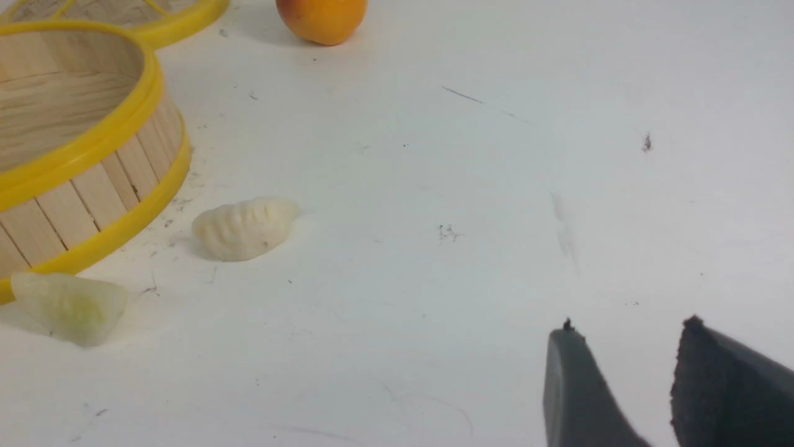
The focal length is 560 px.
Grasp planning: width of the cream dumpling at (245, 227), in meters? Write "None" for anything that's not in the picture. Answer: 0.032 m.
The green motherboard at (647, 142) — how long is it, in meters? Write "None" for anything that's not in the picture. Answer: None
